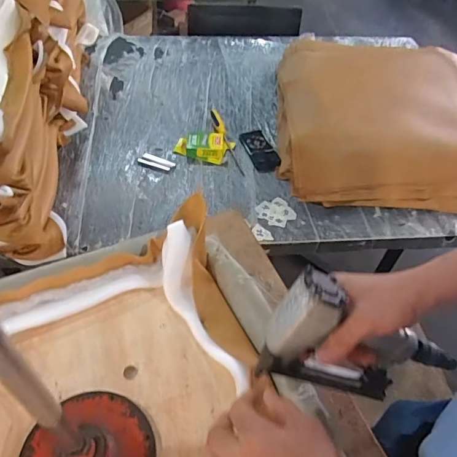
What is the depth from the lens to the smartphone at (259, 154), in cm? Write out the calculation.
Edge pixels: (249, 131), (272, 171)
Real size across the view ≈ 14.4 cm
Size in pixels = √((272 - 249)² + (171 - 131)²) = 46 px
Focal length ≈ 430 px
Depth = focal length · real size / size in pixels = 430 · 14.4 / 46 = 134.6 cm
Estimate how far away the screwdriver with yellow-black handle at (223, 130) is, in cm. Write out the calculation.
Edge pixels: (210, 108), (243, 176)
Real size across the view ≈ 23.8 cm
Size in pixels = √((243 - 210)² + (176 - 108)²) = 76 px
Depth = focal length · real size / size in pixels = 430 · 23.8 / 76 = 134.7 cm
